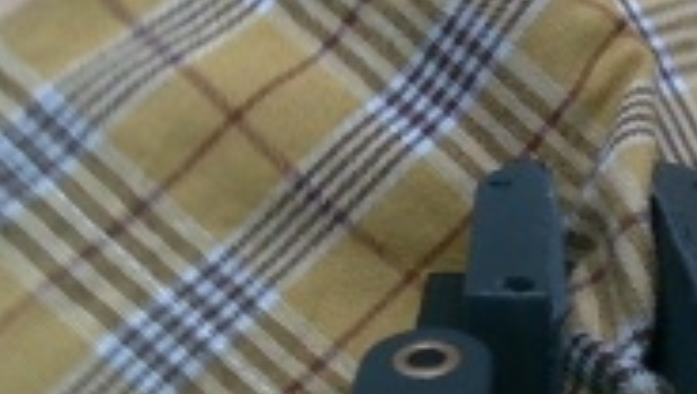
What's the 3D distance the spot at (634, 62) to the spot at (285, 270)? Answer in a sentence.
My estimate is 49 mm.
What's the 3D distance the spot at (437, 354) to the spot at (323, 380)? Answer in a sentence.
My estimate is 28 mm.
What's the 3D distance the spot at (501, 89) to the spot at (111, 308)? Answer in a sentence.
My estimate is 53 mm.
